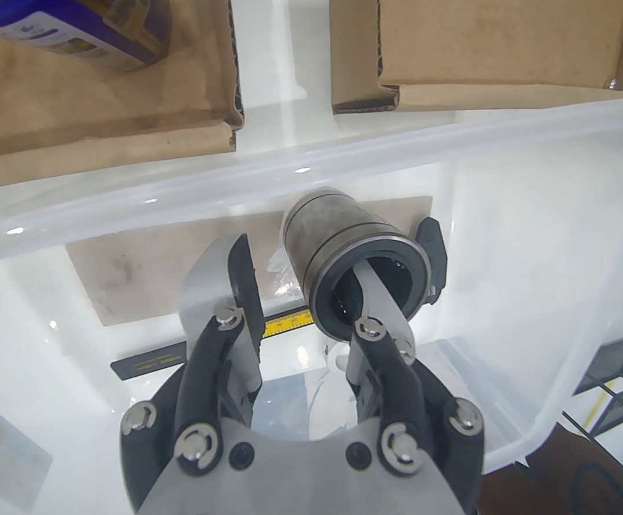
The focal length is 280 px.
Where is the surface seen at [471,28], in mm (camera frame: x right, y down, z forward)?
(84, -121, 142)

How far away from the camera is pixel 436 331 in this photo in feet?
0.782

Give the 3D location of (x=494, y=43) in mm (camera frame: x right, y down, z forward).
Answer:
(100, -117, 148)

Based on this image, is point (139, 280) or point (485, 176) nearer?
point (139, 280)

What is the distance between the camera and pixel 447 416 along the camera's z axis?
0.072m

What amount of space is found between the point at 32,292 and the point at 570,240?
0.395 metres

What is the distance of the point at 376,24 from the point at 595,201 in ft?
0.858

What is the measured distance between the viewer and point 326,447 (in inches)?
2.38

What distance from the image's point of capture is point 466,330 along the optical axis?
24.1cm

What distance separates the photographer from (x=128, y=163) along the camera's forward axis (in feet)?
0.249

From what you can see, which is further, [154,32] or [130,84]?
[130,84]

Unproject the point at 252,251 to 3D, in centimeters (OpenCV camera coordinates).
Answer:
(-3.5, -0.3, 16.6)

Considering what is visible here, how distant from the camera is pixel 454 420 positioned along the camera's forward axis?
7.2 cm

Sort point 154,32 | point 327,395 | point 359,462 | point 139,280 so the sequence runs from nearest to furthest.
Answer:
point 359,462, point 154,32, point 139,280, point 327,395

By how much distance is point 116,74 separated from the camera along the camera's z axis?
0.115 meters

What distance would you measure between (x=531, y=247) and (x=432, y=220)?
113 mm

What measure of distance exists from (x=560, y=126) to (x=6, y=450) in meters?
0.256

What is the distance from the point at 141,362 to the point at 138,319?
3.2 centimetres

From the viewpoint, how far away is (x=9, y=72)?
103 mm

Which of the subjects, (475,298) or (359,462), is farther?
(475,298)

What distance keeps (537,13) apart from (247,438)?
242 millimetres

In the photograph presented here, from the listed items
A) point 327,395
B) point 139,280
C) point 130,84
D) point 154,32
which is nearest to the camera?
point 154,32

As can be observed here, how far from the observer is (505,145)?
70 millimetres
